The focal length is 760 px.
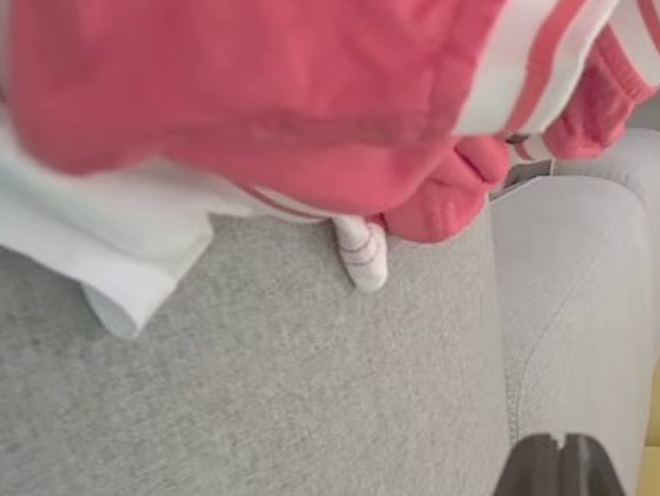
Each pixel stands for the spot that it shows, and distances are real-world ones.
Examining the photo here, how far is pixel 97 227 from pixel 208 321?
4.3 cm

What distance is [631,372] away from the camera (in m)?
1.090

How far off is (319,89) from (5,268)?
0.191 ft

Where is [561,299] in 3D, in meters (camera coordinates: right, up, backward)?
(0.238, -0.049, -0.779)

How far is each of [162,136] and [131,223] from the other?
2.8 centimetres

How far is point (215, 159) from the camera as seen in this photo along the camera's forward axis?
123mm

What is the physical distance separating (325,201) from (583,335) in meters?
0.694

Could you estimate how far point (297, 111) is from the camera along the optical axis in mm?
108

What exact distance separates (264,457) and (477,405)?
0.550ft

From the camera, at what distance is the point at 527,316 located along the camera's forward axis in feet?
2.294

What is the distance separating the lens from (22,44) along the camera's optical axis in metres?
0.108

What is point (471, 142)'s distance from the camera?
19.7 centimetres

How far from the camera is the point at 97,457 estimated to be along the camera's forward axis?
14.4 centimetres

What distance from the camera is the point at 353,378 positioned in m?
0.221

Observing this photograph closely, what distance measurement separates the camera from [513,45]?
0.112 meters

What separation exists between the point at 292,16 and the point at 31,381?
71mm

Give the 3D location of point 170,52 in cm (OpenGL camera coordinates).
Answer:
(-1.8, 2.3, -10.8)

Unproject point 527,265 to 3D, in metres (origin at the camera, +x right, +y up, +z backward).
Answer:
(0.220, -0.016, -0.857)
